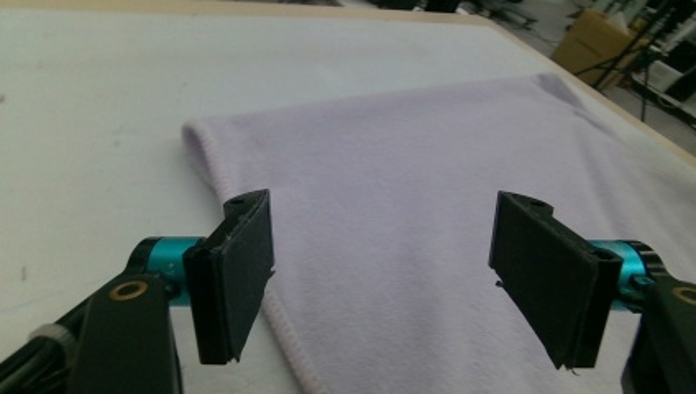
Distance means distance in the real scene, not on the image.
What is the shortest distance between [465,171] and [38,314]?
0.223 m

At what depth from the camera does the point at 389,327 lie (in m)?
0.144

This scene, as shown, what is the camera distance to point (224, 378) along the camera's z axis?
11.5 centimetres

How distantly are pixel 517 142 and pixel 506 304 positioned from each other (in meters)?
0.165

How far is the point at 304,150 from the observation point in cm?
20.3

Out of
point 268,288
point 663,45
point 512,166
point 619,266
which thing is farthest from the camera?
point 663,45

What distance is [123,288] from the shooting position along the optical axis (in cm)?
6.3

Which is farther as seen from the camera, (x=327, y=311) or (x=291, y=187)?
(x=291, y=187)

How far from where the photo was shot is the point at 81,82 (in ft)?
0.618

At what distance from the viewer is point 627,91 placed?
2.603 meters

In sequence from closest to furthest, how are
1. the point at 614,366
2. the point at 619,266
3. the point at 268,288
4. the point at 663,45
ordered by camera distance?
the point at 619,266, the point at 268,288, the point at 614,366, the point at 663,45

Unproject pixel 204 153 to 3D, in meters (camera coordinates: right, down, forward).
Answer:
(-0.072, -0.021, 0.179)

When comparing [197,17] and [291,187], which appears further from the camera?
[197,17]

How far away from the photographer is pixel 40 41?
0.660 ft

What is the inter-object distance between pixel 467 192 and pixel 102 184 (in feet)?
0.631

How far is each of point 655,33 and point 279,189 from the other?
303.9cm

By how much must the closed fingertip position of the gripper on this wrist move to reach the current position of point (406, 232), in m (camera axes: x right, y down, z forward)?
(0.020, 0.012, 0.070)

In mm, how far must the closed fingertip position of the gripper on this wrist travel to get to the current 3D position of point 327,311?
52

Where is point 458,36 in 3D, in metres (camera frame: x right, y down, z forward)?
(0.139, -0.197, 0.439)

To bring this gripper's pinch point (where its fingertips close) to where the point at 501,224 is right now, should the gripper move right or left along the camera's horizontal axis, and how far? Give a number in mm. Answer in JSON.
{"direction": "right", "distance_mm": 31}

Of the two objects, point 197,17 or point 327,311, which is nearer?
point 327,311

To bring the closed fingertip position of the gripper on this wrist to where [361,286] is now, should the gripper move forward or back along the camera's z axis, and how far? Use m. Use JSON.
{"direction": "forward", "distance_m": 0.041}

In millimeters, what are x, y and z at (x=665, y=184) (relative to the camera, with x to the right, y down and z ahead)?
(291, -10, 322)

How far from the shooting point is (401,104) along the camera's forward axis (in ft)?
0.893

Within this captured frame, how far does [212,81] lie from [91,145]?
0.276 ft

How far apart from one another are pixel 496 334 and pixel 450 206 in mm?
75

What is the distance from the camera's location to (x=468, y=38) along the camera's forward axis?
445 mm
